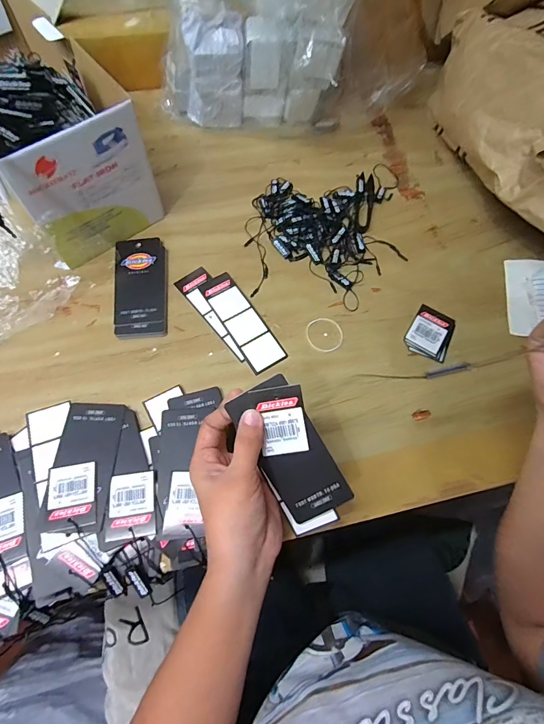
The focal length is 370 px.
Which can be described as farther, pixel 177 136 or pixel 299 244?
pixel 177 136

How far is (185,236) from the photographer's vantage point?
1.412ft

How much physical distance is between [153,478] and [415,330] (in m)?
0.292

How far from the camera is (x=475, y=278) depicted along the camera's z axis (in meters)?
0.426

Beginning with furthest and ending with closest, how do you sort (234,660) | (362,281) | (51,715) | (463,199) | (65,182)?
(51,715)
(463,199)
(362,281)
(65,182)
(234,660)

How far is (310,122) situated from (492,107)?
0.227m

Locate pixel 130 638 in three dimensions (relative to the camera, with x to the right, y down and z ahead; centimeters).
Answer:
(-16.9, 33.2, 44.1)

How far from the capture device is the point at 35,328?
1.240 feet

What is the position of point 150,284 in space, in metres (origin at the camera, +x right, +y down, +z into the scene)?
(-0.131, -0.083, 0.400)

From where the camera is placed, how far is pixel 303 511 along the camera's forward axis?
28.0 centimetres

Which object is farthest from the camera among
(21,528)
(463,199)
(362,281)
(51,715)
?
(51,715)

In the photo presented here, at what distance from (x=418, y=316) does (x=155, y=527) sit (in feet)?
1.060

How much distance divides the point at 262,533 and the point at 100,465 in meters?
0.156

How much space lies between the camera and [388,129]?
52.2 centimetres

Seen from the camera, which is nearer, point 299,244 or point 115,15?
point 299,244

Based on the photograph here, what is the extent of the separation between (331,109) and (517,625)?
60.7cm

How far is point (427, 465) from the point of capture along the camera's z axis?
13.41 inches

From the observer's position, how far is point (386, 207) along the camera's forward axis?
18.11 inches

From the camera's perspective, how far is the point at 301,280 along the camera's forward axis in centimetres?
41.6

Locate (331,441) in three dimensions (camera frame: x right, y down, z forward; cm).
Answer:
(5.5, 7.4, 34.6)

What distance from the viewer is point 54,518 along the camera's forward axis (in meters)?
0.286

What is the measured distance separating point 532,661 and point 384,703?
0.137m

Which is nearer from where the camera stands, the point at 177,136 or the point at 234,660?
the point at 234,660
